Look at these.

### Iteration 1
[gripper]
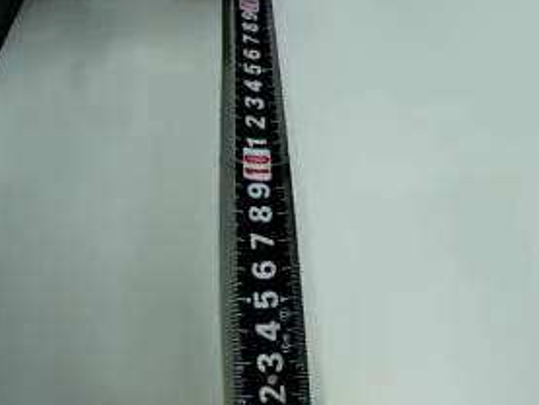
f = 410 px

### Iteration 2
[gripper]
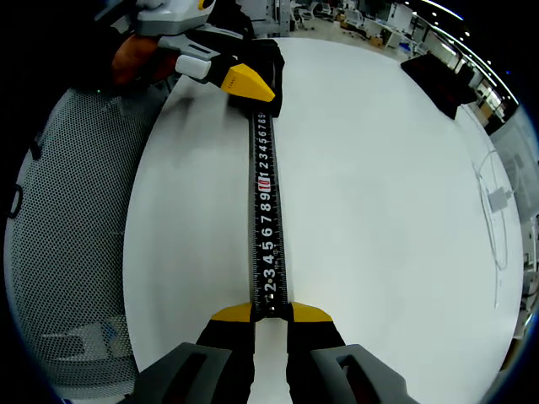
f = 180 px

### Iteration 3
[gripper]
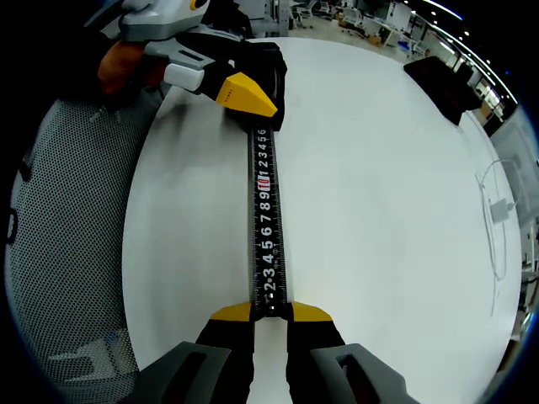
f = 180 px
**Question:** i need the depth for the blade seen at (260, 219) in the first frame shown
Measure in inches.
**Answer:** The camera is 5.4 inches from the blade seen at (260, 219) in the first frame shown.

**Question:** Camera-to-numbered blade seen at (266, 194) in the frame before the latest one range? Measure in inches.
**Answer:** Around 5.3 inches.

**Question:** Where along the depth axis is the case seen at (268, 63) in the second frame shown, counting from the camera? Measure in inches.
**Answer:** It's roughly 5.8 inches from the lens.

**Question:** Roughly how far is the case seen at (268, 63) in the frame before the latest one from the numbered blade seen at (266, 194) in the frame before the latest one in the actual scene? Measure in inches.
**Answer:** Best guess: 5.6 inches.

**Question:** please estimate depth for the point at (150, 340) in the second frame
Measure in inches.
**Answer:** Roughly 4.1 inches.

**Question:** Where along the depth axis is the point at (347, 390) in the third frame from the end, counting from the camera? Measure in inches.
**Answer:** I'd estimate 5.1 inches.

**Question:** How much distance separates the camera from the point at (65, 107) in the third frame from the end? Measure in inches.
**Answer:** Roughly 7.2 inches.

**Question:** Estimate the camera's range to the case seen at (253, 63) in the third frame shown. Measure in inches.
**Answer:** 4.7 inches from the camera.

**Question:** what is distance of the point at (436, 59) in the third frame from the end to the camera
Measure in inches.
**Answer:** It's 7.4 inches away.

